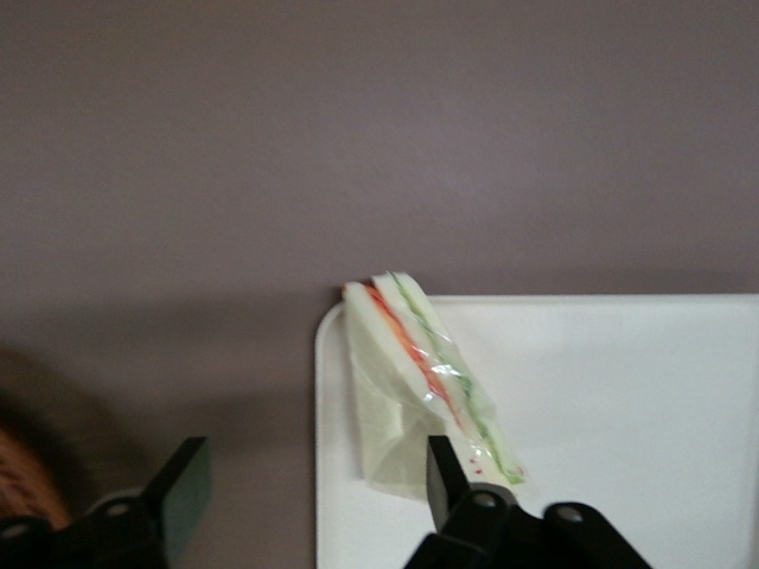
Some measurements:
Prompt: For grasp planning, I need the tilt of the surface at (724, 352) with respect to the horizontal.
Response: 1°

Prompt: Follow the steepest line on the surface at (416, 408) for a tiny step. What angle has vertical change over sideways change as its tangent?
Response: 44°

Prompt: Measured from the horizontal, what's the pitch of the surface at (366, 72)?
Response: 0°

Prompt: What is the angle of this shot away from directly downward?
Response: 10°

